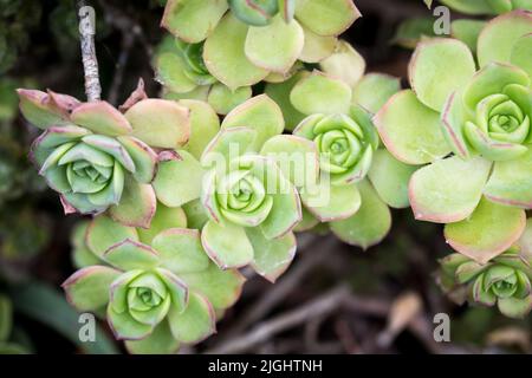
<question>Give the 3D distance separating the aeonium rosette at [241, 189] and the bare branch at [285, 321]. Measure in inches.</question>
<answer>7.5 inches</answer>
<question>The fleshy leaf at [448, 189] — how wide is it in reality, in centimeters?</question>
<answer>It's about 2.8 centimeters across.</answer>
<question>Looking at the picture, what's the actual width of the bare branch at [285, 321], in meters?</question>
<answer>About 0.009 meters across.</answer>
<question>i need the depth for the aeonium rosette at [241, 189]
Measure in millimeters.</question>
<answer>452 millimeters from the camera.</answer>
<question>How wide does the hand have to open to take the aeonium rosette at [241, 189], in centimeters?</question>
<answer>Approximately 6.9 centimeters.</answer>
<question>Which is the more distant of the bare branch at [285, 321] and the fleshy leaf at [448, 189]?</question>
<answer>The bare branch is more distant.</answer>
